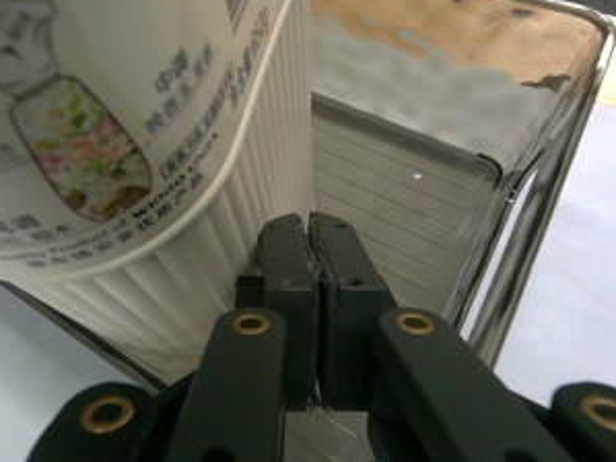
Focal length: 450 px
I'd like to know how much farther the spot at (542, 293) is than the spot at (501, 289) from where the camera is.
Around 74 mm, I think.
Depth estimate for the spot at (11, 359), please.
Approximately 168 mm.
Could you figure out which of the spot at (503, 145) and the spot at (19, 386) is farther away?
Probably the spot at (503, 145).
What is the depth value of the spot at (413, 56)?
Around 182 mm.
